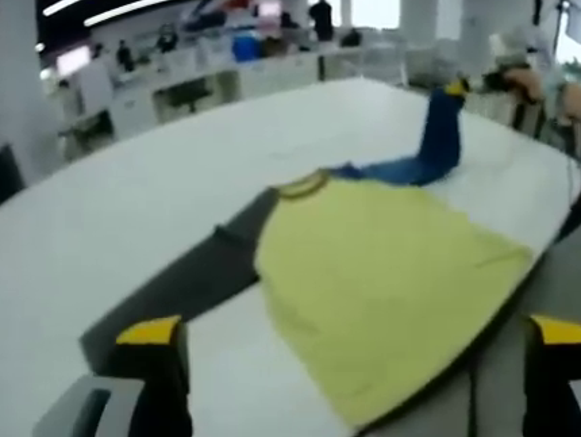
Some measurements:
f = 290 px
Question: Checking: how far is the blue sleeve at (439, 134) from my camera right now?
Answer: roughly 51.3 centimeters

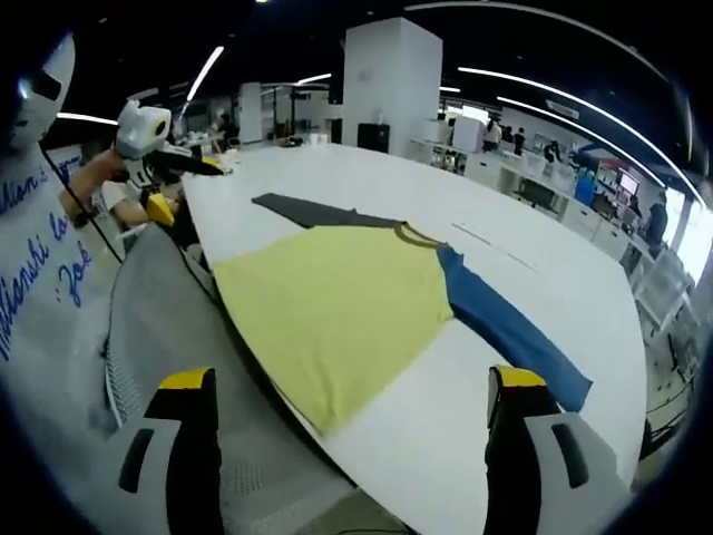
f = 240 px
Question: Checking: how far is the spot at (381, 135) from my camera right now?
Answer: roughly 258.2 centimeters

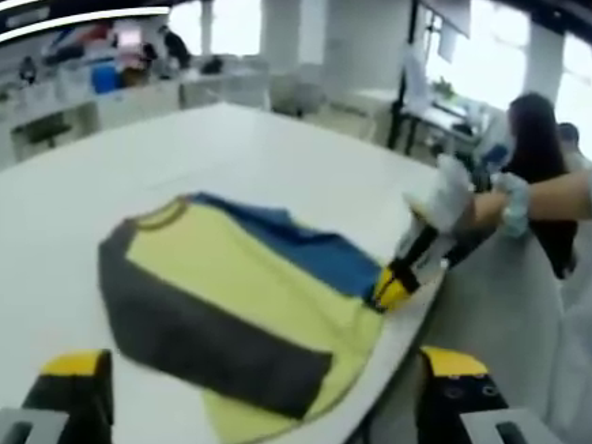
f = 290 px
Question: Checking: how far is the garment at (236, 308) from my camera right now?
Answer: roughly 34.1 centimeters

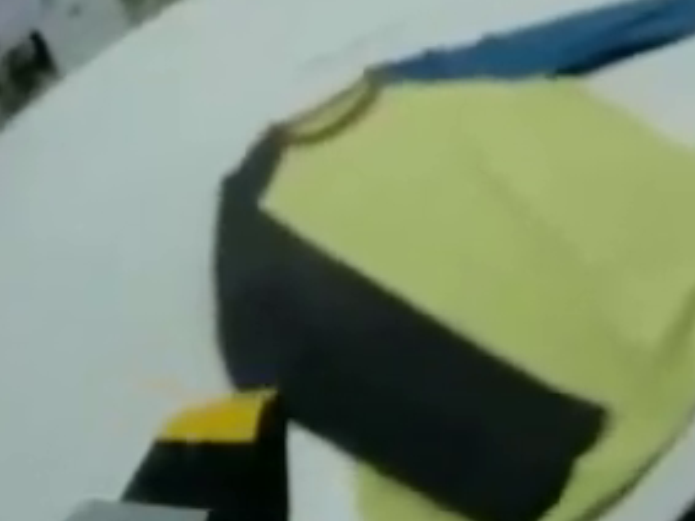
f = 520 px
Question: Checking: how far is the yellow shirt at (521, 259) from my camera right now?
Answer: roughly 32.9 centimeters

